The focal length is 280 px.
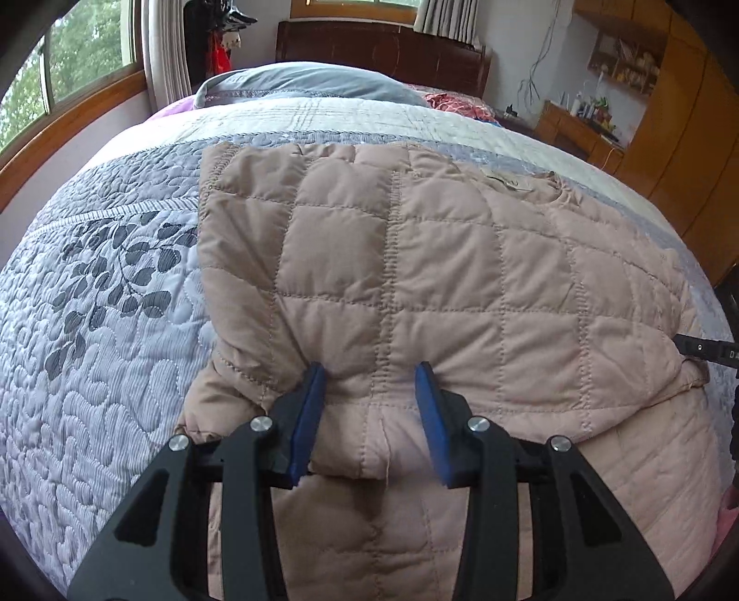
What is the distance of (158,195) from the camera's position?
199mm

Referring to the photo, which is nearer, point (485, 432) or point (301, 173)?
point (485, 432)

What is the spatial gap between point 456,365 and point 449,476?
55 millimetres

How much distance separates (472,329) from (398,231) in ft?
0.189

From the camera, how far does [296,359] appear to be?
0.362ft

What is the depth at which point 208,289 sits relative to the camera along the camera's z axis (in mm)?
109

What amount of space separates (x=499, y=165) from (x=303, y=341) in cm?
31.8

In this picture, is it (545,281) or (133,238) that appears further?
(133,238)

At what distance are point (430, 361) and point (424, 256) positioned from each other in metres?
0.048

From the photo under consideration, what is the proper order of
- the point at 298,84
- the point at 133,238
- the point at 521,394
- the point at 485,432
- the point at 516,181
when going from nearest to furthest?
1. the point at 485,432
2. the point at 521,394
3. the point at 133,238
4. the point at 516,181
5. the point at 298,84

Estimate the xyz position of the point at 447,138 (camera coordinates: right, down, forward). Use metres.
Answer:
(0.103, -0.225, 0.328)

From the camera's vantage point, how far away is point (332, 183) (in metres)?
0.140

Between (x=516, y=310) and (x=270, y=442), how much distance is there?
11.5 cm

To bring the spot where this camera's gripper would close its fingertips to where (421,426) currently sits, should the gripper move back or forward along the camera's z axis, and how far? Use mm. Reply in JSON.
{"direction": "back", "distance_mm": 27}

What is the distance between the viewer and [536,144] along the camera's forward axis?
419mm

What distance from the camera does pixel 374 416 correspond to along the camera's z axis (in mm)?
106

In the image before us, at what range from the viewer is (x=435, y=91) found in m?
1.753

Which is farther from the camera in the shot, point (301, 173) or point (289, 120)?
point (289, 120)

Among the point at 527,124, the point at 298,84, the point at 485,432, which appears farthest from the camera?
the point at 527,124

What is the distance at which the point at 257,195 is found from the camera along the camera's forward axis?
0.129 metres

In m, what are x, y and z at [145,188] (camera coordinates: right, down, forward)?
(-0.237, -0.120, 0.206)

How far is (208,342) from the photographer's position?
13.5 cm

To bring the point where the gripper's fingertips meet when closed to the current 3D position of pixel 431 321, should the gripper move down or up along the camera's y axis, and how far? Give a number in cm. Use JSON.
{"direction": "up", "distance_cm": 2.7}

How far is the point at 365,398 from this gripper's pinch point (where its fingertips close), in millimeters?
21

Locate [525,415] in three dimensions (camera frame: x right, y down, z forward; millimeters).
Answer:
(69, 50, 105)

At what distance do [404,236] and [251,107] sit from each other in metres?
0.439

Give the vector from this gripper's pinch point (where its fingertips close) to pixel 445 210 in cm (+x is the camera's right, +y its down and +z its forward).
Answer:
(3.9, -8.4, 1.0)
